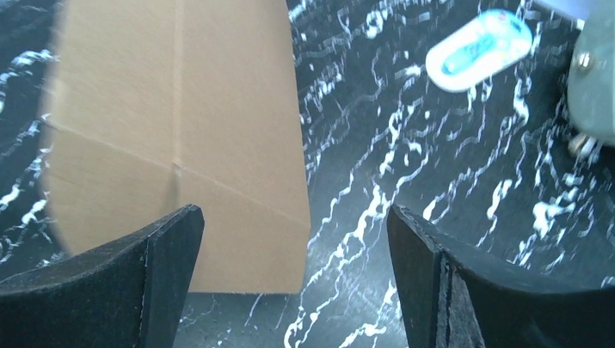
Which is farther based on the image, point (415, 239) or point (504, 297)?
point (415, 239)

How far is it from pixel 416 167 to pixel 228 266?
0.277 meters

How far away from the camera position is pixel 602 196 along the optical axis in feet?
1.380

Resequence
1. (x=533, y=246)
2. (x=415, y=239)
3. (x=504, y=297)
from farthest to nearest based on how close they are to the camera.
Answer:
(x=533, y=246) > (x=415, y=239) > (x=504, y=297)

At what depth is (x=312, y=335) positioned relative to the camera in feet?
1.191

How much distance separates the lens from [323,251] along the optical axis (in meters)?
0.391

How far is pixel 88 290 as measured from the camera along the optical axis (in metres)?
0.073

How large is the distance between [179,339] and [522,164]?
41.9cm

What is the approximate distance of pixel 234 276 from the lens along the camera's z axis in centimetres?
22.4

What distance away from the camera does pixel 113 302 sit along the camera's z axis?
0.082 m

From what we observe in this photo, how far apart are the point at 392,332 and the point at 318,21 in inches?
15.29

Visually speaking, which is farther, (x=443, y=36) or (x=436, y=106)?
(x=443, y=36)

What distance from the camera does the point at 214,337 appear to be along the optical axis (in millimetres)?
360

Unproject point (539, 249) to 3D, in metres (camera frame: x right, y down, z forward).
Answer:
(0.252, 0.082, 0.398)

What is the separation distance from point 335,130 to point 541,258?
265mm

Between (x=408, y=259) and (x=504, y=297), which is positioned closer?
(x=504, y=297)

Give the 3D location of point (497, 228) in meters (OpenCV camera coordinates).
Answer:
(0.209, 0.059, 0.405)

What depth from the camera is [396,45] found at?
1.591ft

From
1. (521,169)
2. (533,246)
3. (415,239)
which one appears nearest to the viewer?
(415,239)

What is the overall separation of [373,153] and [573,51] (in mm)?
321

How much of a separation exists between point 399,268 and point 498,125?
0.388m

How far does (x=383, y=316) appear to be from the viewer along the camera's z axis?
14.59 inches

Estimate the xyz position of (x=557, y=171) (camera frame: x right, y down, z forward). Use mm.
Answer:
(294, -3, 430)
